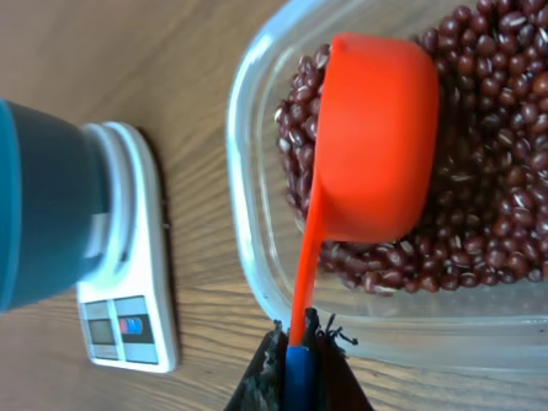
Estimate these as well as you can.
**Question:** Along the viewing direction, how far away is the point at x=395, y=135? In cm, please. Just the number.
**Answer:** 9.6

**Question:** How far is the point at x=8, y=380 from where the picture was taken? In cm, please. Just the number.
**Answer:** 73.2

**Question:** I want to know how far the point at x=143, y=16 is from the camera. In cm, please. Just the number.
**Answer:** 38.7

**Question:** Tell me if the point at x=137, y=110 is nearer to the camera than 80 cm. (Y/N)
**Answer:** Y

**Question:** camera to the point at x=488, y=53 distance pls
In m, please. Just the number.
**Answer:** 0.123

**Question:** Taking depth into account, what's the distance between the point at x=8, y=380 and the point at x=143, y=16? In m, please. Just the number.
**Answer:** 0.682

